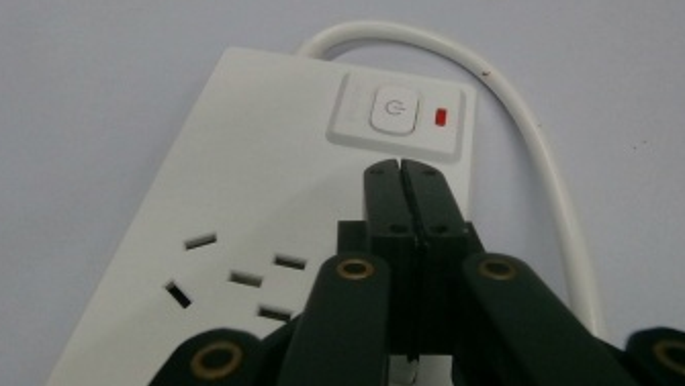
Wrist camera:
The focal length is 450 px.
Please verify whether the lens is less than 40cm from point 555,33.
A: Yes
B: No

A: Yes

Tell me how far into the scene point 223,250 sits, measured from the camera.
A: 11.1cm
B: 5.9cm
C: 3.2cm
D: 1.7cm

A: 11.1cm

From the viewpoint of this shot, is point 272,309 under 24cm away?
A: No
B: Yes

B: Yes

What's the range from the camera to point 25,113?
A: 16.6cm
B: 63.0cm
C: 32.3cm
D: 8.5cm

A: 16.6cm

